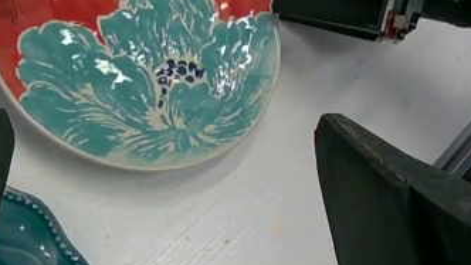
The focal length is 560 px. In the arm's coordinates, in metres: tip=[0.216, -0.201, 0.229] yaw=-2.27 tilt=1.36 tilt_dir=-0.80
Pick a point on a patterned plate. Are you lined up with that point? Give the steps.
Patterned plate: pixel (126, 21)
Spot straight below the gripper: (28, 229)
Offset right in the image ≈ 0.052 m
Offset up in the image ≈ 0.147 m
Image right, in the arm's axes = (cos(yaw), sin(yaw)) = (cos(-2.27), sin(-2.27)) = (-0.644, -0.765)
Image up, in the arm's axes = (-sin(yaw), cos(yaw)) = (0.765, -0.644)
Move = offset right * image right + offset up * image up = 0.052 * (-0.644, -0.765) + 0.147 * (0.765, -0.644) = (0.079, -0.134) m
New position = tip + move = (0.216, -0.201) + (0.079, -0.134) = (0.295, -0.335) m
Distance to move = sqrt(0.079^2 + (-0.134)^2) = 0.156 m
Lined up (within 0.02 m)? 0.156 >= 0.02, so no
